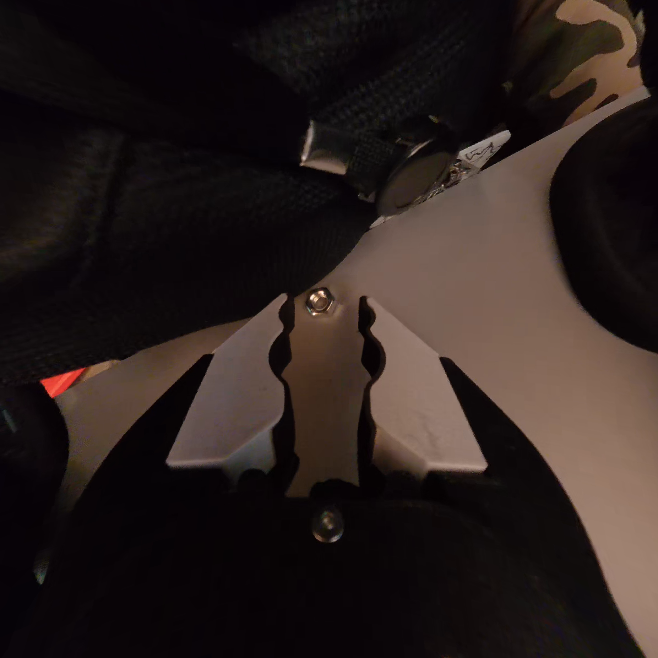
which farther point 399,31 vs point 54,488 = point 54,488
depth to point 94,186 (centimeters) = 6
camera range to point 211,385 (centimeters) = 8
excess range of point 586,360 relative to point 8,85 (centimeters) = 7
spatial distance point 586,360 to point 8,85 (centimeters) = 21
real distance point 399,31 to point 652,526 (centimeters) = 19
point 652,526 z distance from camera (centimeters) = 11
